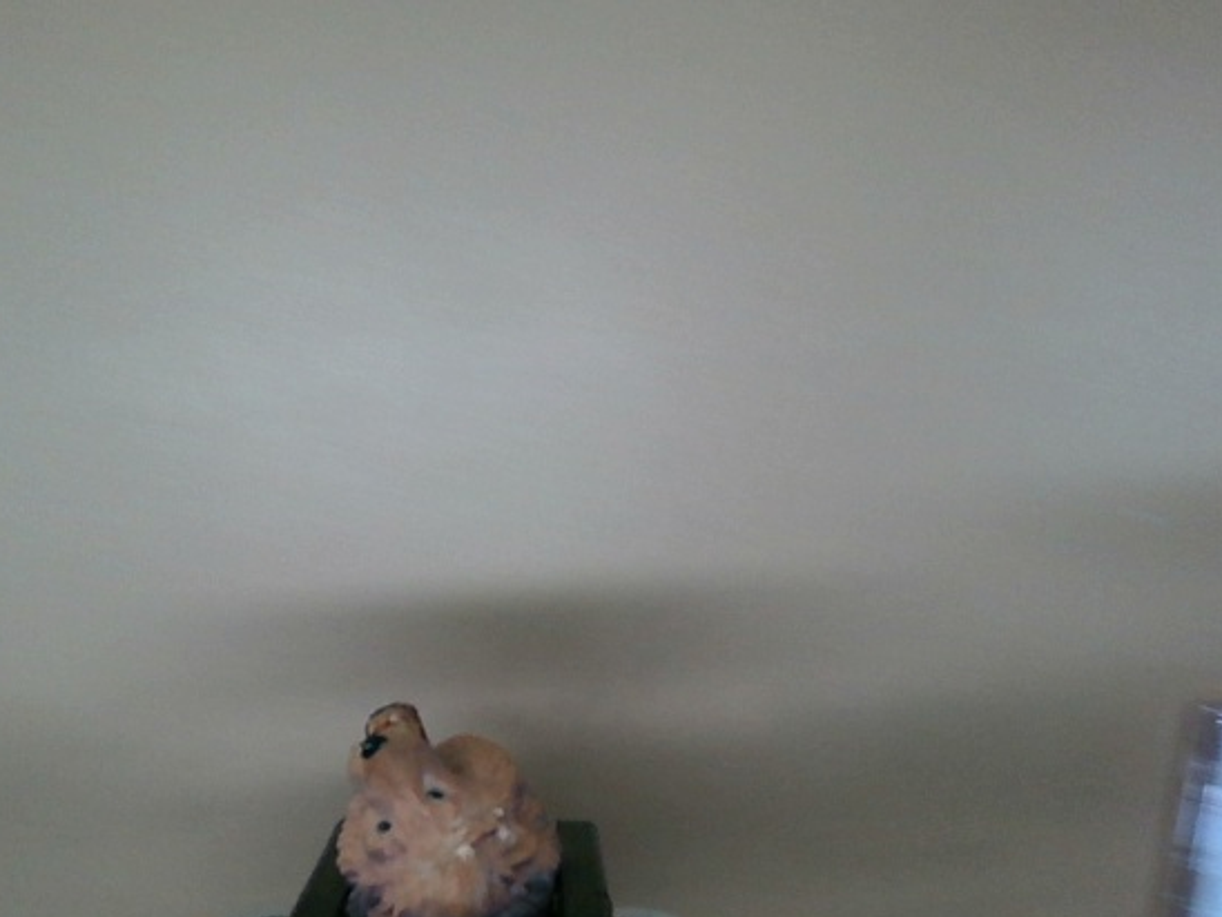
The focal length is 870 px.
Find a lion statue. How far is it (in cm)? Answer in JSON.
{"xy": [447, 857], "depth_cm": 12.9}
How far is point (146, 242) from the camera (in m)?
0.27
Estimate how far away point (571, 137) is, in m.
0.28
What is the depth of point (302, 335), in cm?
27.5
